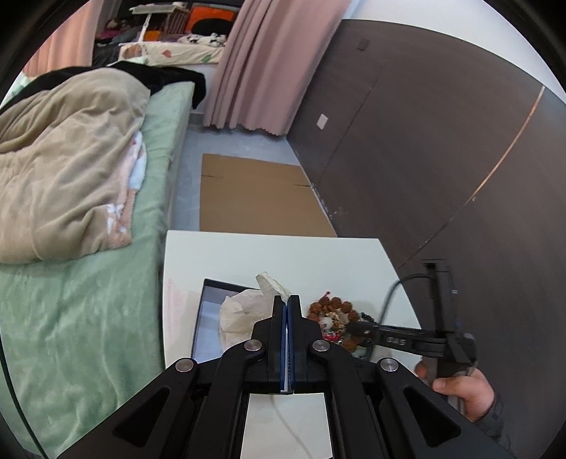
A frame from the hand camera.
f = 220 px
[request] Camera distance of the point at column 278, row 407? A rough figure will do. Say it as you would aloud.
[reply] twenty centimetres
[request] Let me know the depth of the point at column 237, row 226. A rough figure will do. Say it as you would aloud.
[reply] ninety-seven centimetres
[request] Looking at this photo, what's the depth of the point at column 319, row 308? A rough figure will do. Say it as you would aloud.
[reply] thirty centimetres
